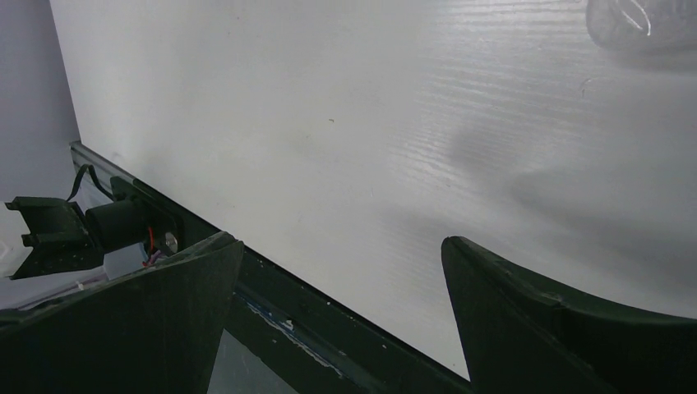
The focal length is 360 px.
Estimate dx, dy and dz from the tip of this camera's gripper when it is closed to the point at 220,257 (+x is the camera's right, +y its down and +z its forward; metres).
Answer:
(-0.042, 0.004, -0.023)

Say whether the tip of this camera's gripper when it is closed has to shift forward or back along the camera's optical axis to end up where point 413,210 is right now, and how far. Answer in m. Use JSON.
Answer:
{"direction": "forward", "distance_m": 0.070}

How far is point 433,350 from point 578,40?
19.7cm

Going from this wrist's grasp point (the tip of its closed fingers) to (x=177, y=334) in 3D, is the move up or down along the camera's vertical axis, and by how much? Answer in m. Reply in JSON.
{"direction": "down", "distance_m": 0.019}

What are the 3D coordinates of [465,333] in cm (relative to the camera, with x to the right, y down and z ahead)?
(4.2, 4.8, 12.2)

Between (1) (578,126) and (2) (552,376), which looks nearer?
(2) (552,376)

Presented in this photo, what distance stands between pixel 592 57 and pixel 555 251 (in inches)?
3.51

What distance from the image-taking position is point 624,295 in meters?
0.160

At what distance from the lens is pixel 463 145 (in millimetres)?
189

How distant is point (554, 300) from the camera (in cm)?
7.8

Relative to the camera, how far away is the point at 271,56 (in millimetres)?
262

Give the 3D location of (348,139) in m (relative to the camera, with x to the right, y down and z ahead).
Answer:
(0.002, -0.037, 0.237)

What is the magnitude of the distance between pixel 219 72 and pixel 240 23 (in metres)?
0.052

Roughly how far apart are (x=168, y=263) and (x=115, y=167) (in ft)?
1.738

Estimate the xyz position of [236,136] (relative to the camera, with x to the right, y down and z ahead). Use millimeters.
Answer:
(-98, -53, 316)

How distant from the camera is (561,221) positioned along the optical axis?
0.550ft

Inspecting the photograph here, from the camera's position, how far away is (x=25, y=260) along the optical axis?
1.225 ft

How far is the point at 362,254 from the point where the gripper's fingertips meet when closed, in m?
0.111

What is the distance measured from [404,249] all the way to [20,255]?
0.402 metres

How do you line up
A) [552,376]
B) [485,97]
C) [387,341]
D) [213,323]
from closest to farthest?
[552,376], [213,323], [485,97], [387,341]

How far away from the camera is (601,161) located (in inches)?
5.97

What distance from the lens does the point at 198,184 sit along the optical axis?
1.260ft

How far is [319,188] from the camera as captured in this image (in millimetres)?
267

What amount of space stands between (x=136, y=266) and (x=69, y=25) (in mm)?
380

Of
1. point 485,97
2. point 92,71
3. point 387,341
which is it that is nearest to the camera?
point 485,97

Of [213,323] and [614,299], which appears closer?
[213,323]

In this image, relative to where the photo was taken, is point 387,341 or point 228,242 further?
point 387,341
